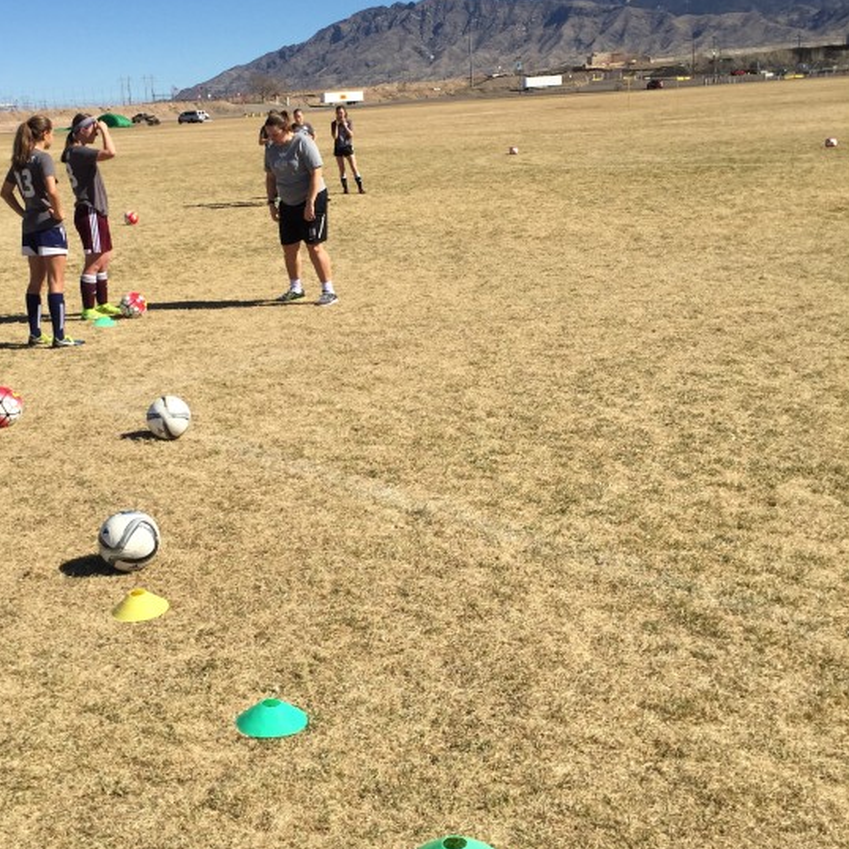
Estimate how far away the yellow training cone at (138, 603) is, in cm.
492.6
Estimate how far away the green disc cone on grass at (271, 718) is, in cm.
394.1
